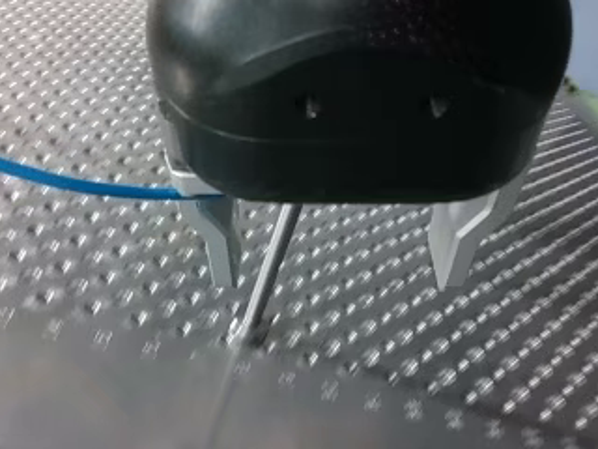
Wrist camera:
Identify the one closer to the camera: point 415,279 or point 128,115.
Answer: When point 415,279 and point 128,115 are compared by distance to the camera, the closer is point 415,279.
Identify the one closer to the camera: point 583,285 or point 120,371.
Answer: When point 583,285 and point 120,371 are compared by distance to the camera, the closer is point 120,371.
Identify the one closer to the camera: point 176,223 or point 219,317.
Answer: When point 176,223 and point 219,317 are compared by distance to the camera, the closer is point 219,317.
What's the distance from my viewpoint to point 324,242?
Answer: The depth of point 324,242 is 33.9 centimetres.
